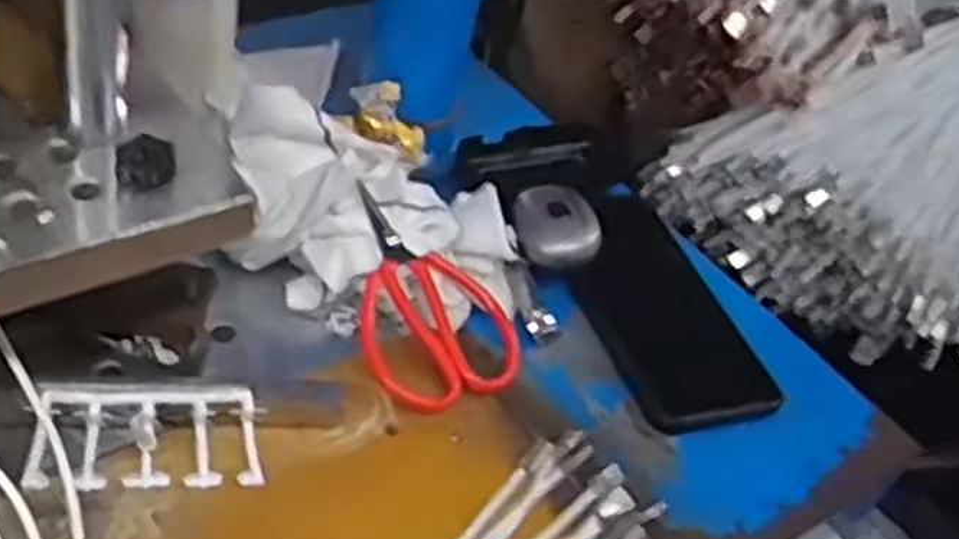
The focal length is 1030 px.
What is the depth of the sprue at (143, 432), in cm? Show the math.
Endpoints: (30, 437), (257, 437)
True span ≈ 10.0 cm
Span in pixels = 257 - 30 = 227 px
Distance = focal length × true span / span in pixels = 1030 × 10.0 / 227 = 45.4 cm
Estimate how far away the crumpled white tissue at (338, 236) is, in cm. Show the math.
Endpoints: (229, 256), (519, 258)
True span ≈ 15.5 cm
Span in pixels = √((519 - 229)² + (258 - 256)²) = 290 px
Distance = focal length × true span / span in pixels = 1030 × 15.5 / 290 = 55.1 cm
